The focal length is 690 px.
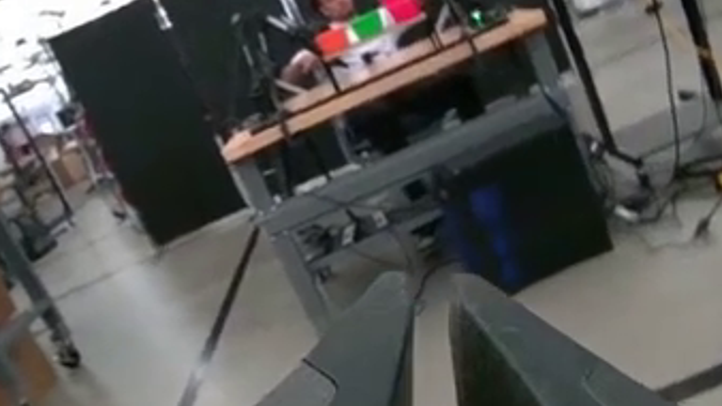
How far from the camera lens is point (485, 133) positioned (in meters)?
2.393

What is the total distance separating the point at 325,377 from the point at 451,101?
256.6 centimetres

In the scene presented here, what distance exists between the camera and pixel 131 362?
318.0 centimetres

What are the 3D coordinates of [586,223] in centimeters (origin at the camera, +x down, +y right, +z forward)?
(7.2, 81.8, 249.2)

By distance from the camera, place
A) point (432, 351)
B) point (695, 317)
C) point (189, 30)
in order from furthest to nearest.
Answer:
point (189, 30) → point (432, 351) → point (695, 317)

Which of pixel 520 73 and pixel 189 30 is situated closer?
pixel 520 73

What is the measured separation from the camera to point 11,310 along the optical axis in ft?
10.484

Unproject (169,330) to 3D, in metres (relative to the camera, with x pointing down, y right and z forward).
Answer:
(0.606, -0.913, 3.348)

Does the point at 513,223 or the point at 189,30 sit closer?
the point at 513,223

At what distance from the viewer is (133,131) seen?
4208 millimetres

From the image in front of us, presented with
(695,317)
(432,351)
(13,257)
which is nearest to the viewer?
(695,317)

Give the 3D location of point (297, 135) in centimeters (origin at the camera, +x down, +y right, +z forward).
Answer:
(-23.0, -21.2, 234.5)

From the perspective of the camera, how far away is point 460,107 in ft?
8.471

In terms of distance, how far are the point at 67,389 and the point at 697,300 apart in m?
2.648

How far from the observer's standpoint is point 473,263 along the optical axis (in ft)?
8.070

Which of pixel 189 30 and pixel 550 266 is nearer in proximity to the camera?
pixel 550 266

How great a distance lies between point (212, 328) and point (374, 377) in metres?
3.197

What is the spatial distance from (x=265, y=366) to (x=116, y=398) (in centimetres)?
73.9

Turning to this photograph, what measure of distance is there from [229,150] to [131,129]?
6.965 ft

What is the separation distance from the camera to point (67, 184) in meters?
4.443

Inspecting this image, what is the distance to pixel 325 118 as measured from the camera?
2.357 m

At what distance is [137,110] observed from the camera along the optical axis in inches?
163.48

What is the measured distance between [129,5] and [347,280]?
217.1 cm
